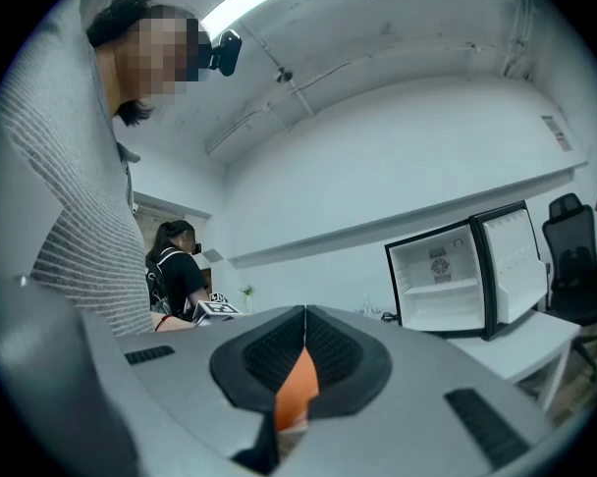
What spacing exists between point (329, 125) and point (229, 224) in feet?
6.192

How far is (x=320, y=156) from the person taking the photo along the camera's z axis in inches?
57.89

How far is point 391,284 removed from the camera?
43.27 inches

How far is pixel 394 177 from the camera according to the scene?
1.087m

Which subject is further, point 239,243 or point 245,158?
point 245,158

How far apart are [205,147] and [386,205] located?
2809 mm

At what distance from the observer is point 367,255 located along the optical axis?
124.5cm

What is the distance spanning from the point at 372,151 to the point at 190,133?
269.1 cm

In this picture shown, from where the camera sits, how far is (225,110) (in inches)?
62.31

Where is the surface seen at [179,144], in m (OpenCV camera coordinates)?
(-1.822, -1.408, 1.671)

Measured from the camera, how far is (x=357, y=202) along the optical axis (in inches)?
48.13

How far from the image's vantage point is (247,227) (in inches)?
73.12

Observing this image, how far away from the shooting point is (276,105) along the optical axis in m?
1.458

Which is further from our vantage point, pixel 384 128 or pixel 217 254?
pixel 217 254

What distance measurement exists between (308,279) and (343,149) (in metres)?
1.390

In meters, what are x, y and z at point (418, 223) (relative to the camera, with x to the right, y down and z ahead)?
(1.028, -0.127, 1.054)

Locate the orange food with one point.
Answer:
(298, 385)

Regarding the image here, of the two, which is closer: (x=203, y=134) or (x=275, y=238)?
(x=275, y=238)
